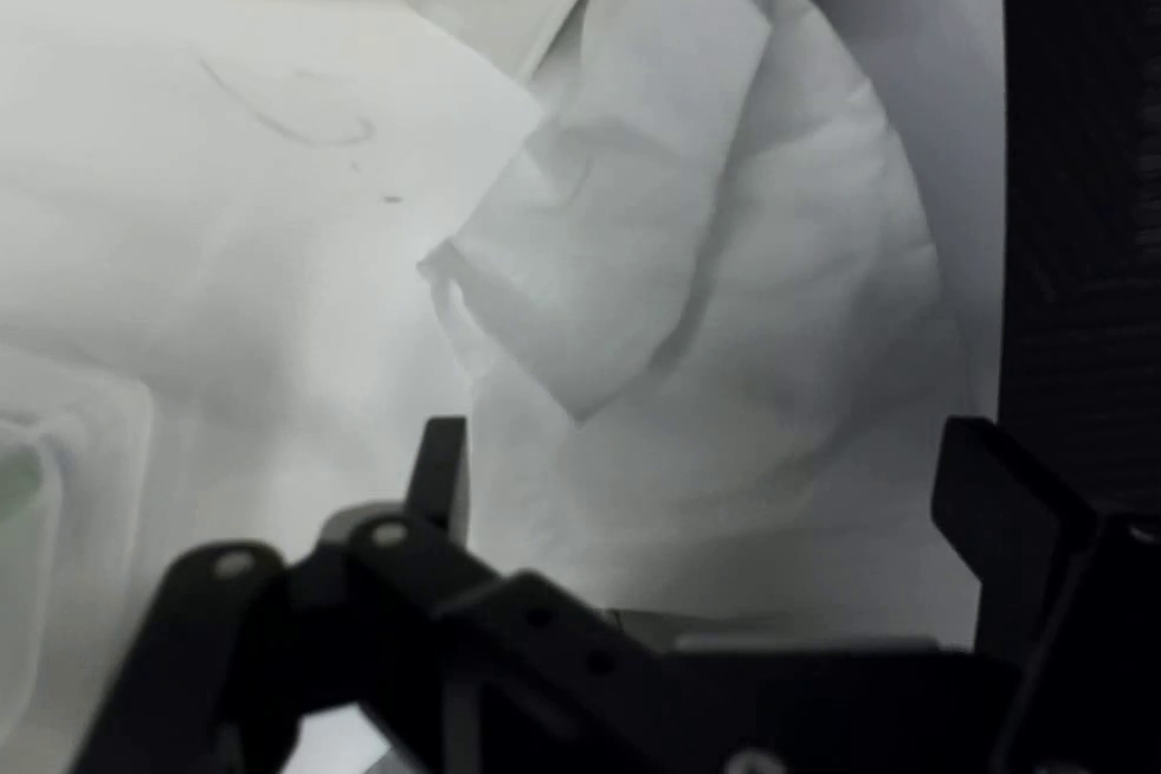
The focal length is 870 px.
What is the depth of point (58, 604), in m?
0.224
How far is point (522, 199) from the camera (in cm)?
18.2
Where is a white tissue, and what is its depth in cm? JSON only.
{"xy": [684, 275], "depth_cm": 17.4}
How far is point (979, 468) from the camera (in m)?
0.145
